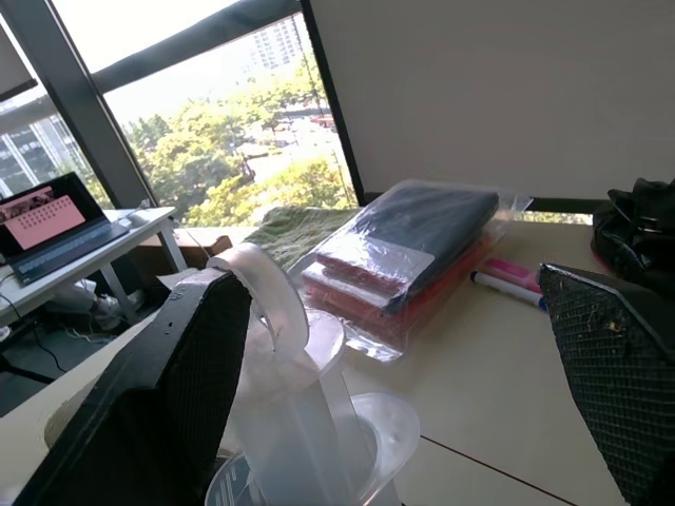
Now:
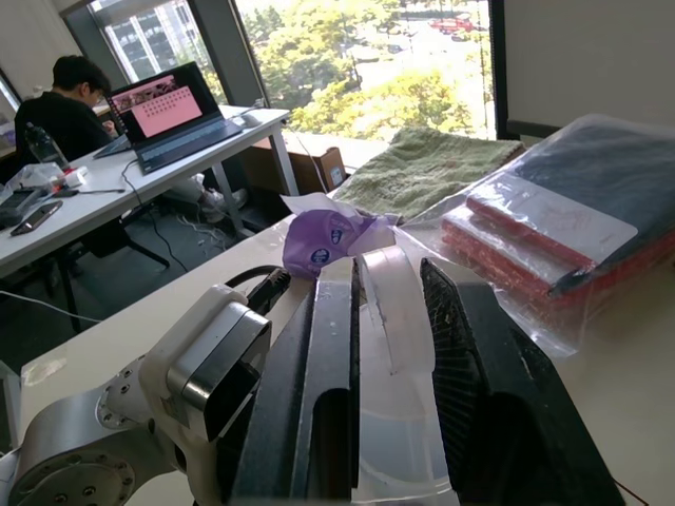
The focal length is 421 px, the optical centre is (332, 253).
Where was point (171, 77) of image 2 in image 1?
[49, 188]
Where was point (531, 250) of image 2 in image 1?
[365, 285]
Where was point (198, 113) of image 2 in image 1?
[81, 220]
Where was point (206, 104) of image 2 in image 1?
[89, 211]
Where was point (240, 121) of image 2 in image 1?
[127, 222]
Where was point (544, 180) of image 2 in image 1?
[371, 232]
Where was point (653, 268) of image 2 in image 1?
[457, 284]
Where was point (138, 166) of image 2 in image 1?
[15, 279]
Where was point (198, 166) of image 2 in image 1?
[83, 270]
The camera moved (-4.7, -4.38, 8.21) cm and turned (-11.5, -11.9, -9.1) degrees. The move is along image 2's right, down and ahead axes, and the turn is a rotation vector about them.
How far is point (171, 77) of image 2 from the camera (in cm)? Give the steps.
In image 1: (49, 188)
Lens distortion: small
With the camera's turn undone = (49, 188) rotated by (11.5, 11.9, 9.1) degrees = (168, 73)
Shift in y = 73 - 77 = -4 px, too small to triangulate
Estimated depth ~ 137.3 cm
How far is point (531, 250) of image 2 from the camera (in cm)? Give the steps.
In image 1: (365, 285)
Lens distortion: small
With the camera's turn undone = (365, 285) rotated by (11.5, 11.9, 9.1) degrees = (457, 212)
Shift in x = 457 - 531 = -74 px
Pixels from centre = 457 - 332 = 125 px
Depth = (focal length * move right - pixels from centre * move ahead) / shift = (421 * (-4.7) - 125 * 8.21) / (-74) = (-1978.7 - 1026.25) / (-74) = -3004.95 / (-74) = 40.6 cm
